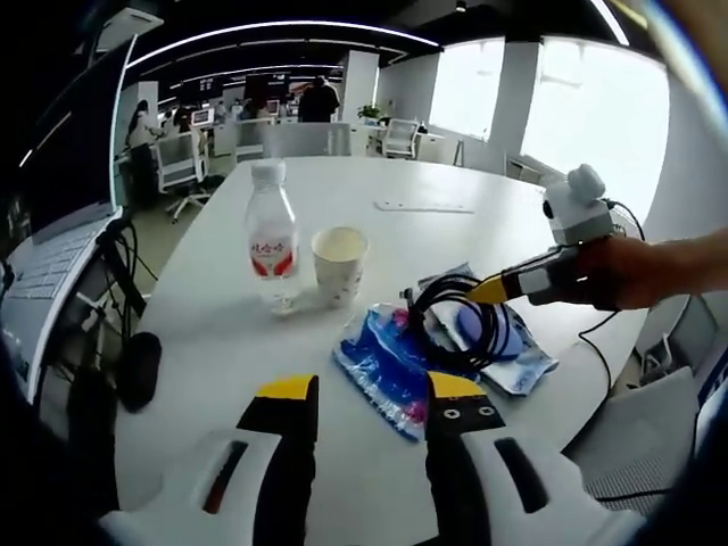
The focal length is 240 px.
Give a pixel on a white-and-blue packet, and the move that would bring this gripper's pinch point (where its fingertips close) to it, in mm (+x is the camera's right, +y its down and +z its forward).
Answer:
(521, 358), offset (196, 62, 127)

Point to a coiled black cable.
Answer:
[453,324]

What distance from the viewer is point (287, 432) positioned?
0.064 meters

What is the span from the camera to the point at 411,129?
9.655 ft

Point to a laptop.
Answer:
(46, 267)

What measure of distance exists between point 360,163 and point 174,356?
93.0cm

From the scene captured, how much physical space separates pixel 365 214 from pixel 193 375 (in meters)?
0.451

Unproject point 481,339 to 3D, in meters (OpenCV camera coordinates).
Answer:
(0.130, 0.081, 0.255)

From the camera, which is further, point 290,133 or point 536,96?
point 536,96

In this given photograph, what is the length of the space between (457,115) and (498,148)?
47.77 inches

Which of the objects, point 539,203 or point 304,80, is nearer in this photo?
point 539,203

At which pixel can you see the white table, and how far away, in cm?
(228, 330), 24.5 cm

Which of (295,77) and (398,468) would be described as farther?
(295,77)

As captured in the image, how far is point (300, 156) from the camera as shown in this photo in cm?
98.8

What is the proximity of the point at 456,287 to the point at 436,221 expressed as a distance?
31.6 centimetres

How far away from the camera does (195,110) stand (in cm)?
202.5

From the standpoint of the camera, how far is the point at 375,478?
14.6cm

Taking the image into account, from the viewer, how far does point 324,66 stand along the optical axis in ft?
14.289

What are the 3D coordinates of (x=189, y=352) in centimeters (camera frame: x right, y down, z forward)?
(-21.1, 9.4, 20.8)

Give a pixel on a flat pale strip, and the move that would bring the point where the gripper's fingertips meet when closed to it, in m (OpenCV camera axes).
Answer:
[425,204], offset (0.151, -0.233, 0.503)

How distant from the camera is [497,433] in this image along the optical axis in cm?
5.7

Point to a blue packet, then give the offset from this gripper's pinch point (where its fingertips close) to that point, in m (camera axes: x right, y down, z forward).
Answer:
[387,364], offset (0.018, 0.042, 0.102)

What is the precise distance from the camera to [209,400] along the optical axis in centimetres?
17.2
